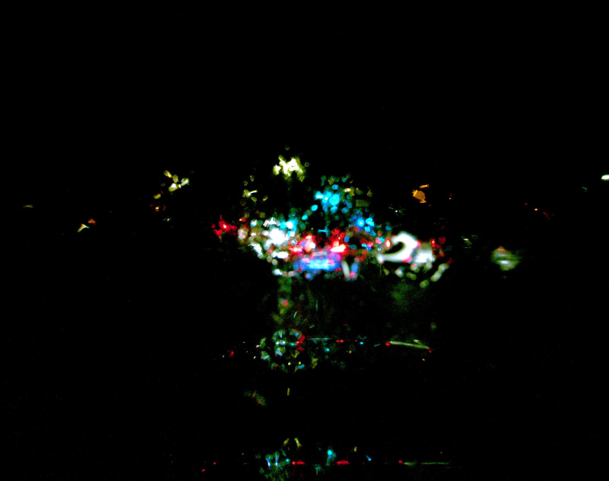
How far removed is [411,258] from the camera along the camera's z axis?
8687 mm

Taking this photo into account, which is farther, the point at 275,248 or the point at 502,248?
the point at 275,248

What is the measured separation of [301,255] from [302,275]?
22.5 inches

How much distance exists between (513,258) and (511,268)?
0.98 ft

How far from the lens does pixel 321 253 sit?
8055 millimetres

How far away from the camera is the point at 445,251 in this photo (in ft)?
28.3

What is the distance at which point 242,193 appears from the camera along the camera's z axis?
265 inches

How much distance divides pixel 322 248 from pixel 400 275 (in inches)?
109

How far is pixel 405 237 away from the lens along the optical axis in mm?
8776

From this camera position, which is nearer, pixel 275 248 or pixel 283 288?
pixel 283 288

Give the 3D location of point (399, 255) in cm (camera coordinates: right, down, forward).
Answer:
(304, 46, 875)

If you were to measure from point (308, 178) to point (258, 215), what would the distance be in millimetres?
68977

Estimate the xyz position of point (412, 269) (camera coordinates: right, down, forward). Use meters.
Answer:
(3.43, 0.93, 8.68)

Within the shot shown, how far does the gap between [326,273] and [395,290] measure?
234 cm

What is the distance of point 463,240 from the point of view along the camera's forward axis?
843cm

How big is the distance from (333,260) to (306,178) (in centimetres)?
6814

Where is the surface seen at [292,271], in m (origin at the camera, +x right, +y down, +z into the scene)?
(-0.35, 0.88, 8.14)

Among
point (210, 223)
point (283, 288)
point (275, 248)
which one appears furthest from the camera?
point (275, 248)

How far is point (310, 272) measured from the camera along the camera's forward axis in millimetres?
8014

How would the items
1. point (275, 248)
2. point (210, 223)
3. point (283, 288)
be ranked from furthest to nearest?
point (275, 248), point (283, 288), point (210, 223)

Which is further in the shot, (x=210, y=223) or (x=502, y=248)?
(x=502, y=248)

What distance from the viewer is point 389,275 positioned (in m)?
8.81

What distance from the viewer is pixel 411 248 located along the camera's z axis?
8.67 meters
